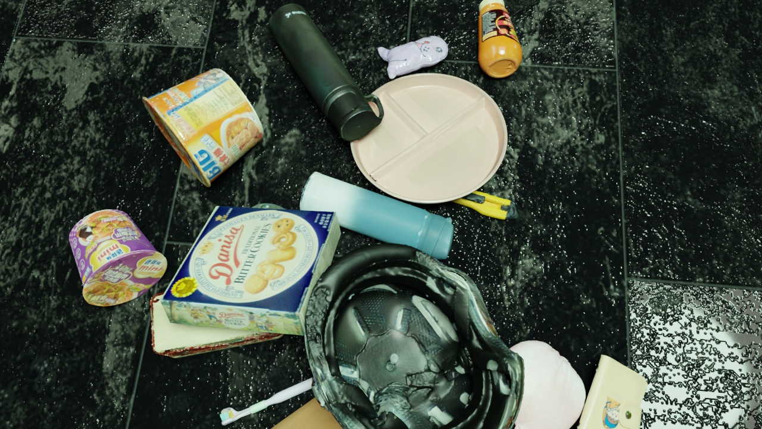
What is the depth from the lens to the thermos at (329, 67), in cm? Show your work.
Edges: (278, 8), (370, 131)
Actual size across the view ≈ 23.4 cm
Apparent size = sqrt((370 - 278)^2 + (131 - 8)^2) = 154 px
Focal length ≈ 550 px
Depth = focal length * actual size / apparent size = 550 * 23.4 / 154 = 83.6 cm
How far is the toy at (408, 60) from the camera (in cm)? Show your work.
Edges: (387, 65), (448, 45)
Actual size across the view ≈ 10.1 cm
Apparent size = sqrt((448 - 387)^2 + (65 - 45)^2) = 64 px
Depth = focal length * actual size / apparent size = 550 * 10.1 / 64 = 86.8 cm
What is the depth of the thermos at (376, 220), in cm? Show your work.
Edges: (303, 190), (451, 242)
Actual size across the view ≈ 22.3 cm
Apparent size = sqrt((451 - 303)^2 + (242 - 190)^2) = 157 px
Depth = focal length * actual size / apparent size = 550 * 22.3 / 157 = 78.1 cm
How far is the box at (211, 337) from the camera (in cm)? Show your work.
Edges: (152, 296), (276, 338)
Actual size across the view ≈ 17.6 cm
Apparent size = sqrt((276 - 152)^2 + (338 - 296)^2) = 131 px
Depth = focal length * actual size / apparent size = 550 * 17.6 / 131 = 73.9 cm
